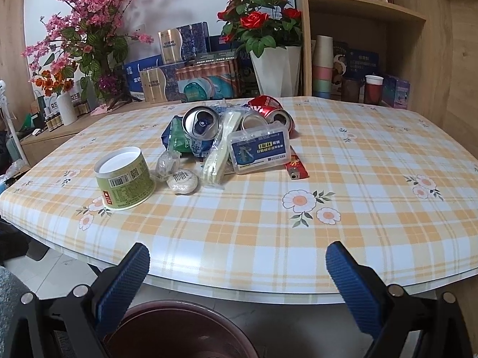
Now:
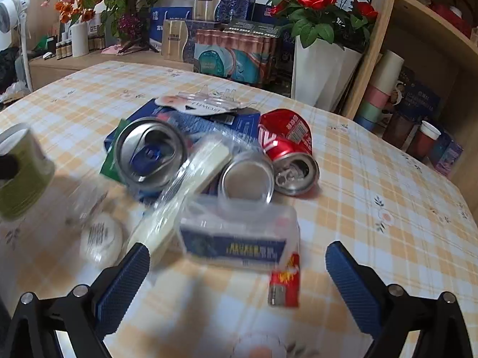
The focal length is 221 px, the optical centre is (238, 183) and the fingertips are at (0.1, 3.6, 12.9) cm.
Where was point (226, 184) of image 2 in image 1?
[245, 127]
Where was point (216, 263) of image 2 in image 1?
[254, 169]
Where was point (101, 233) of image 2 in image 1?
[183, 175]
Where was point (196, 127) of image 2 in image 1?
[218, 110]
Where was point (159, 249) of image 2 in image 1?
[222, 165]
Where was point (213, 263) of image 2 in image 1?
[253, 169]
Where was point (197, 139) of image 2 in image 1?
[221, 115]
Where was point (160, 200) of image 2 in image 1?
[214, 143]
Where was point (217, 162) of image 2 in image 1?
[236, 119]
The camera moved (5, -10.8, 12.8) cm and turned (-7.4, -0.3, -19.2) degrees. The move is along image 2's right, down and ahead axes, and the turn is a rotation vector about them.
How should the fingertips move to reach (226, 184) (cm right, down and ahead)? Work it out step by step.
Match in image 1: (245, 127)
Lens distortion: small
Corrected for the turn = (245, 127) rotated by (7.4, 0.3, 19.2) degrees = (270, 102)
Shift in y = 102 − 184 = -82 px
Pixels from centre = 102 − 183 = -81 px
Depth = (focal length × move down − pixels from centre × move ahead) / shift = (221 × (-10.8) − (-81) × 12.8) / (-82) = (-2386.8 − (-1036.8)) / (-82) = -1350 / (-82) = 16.5 cm
Right of the camera = (x − centre x) × depth / focal length = (226 − 238) × 16.5 / 221 = -0.9 cm
Down from the camera = (y − centre y) × depth / focal length = (184 − 183) × 16.5 / 221 = 0.1 cm
From the fingertips = (right, down, depth) − fingertips = (-0.9, 0.1, 16.5) − (0.1, 3.6, 12.9) = (-1.0, -3.5, 3.6) cm
Between the fingers? no
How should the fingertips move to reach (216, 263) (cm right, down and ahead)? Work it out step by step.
Match in image 1: (254, 169)
Lens distortion: small
Corrected for the turn = (254, 169) rotated by (7.4, 0.3, 19.2) degrees = (264, 147)
Shift in y = 147 − 263 = -116 px
Pixels from centre = 147 − 183 = -36 px
Depth = (focal length × move down − pixels from centre × move ahead) / shift = (221 × (-10.8) − (-36) × 12.8) / (-116) = (-2386.8 − (-460.8)) / (-116) = -1926 / (-116) = 16.6 cm
Right of the camera ≈ -1.7 cm
Down from the camera ≈ 6.3 cm
From the fingertips = (right, down, depth) − fingertips = (-1.7, 6.3, 16.6) − (0.1, 3.6, 12.9) = (-1.8, 2.7, 3.7) cm
Between the fingers? no
